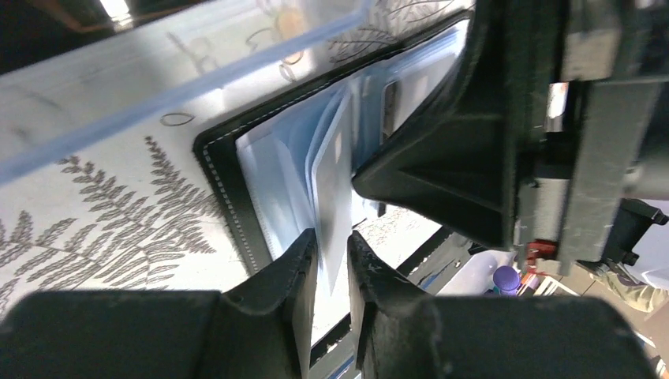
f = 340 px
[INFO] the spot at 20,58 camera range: 3.0 inches.
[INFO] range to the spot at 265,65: 4.6 inches.
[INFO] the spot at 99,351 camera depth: 1.2 inches.
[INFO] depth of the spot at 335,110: 5.5 inches.
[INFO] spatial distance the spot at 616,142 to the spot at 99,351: 3.8 inches.
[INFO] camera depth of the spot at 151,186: 4.4 inches.
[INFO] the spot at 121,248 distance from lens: 4.6 inches.
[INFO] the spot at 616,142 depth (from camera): 2.9 inches.
